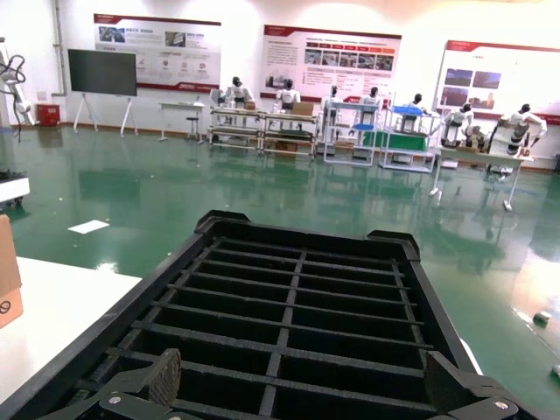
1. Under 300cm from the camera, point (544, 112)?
No.
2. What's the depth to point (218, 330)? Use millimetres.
367mm.
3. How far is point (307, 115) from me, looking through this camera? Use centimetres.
567.2cm.
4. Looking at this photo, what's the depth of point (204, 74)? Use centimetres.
619.3cm.
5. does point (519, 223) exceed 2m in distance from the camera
Yes.
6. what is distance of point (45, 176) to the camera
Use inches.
149.7in.
